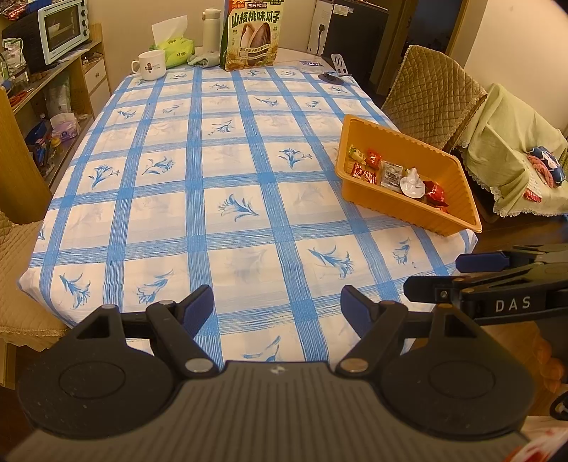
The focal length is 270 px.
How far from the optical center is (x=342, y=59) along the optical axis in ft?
2.406

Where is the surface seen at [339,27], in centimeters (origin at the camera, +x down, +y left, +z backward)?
(-93.4, -29.9, -98.1)

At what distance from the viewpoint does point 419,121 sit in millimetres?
960

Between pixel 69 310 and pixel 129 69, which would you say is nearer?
pixel 69 310

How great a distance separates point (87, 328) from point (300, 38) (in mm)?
1656

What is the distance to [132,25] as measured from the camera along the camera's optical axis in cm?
100.0

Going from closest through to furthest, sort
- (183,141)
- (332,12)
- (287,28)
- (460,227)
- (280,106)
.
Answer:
1. (460,227)
2. (183,141)
3. (280,106)
4. (332,12)
5. (287,28)

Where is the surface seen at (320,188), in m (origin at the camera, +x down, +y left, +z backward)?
(-0.060, -0.073, -0.438)

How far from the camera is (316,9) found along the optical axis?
1096 mm

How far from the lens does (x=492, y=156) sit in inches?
56.94

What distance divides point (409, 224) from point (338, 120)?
1.060 ft

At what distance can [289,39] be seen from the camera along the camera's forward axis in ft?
4.154

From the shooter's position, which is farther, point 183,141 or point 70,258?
point 183,141

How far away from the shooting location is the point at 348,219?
40.5 cm

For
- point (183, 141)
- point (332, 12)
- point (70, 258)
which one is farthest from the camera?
point (332, 12)

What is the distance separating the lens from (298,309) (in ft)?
1.002

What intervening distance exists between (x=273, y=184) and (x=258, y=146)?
105mm

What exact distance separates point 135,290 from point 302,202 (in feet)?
0.900

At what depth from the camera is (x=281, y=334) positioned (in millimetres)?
284

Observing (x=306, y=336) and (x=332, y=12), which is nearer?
(x=306, y=336)

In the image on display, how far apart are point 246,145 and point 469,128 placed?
197.9 centimetres

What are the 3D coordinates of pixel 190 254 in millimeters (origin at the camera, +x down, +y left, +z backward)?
(39, 112, -331)

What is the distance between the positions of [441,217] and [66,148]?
1.358m
